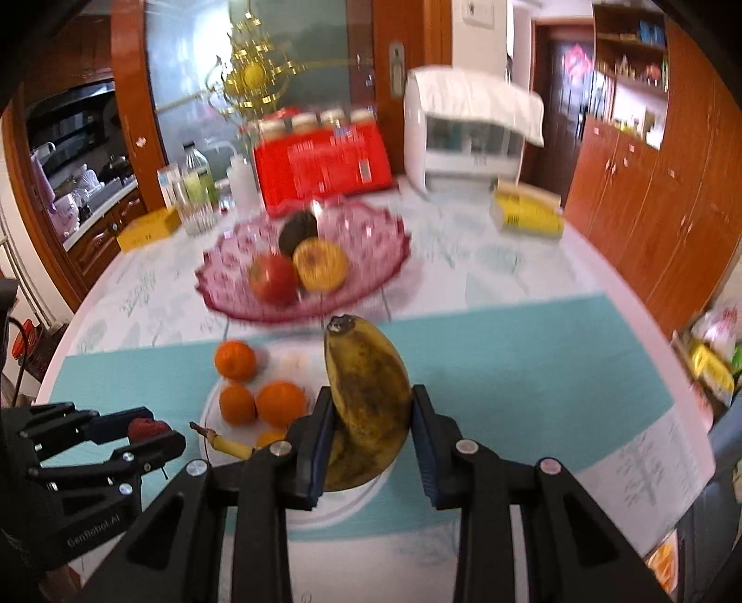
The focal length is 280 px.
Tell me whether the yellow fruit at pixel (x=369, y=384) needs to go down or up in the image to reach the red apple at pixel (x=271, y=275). up
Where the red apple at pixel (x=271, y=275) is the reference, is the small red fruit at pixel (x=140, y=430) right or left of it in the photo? left
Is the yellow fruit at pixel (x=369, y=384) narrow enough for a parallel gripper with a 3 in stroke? Yes
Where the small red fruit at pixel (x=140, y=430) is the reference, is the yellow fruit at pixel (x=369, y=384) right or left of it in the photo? right
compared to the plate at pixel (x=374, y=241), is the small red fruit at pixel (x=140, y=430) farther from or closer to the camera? closer
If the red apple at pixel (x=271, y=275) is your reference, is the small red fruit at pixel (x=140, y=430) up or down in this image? down
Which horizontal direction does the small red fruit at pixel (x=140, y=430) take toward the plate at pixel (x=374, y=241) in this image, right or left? right
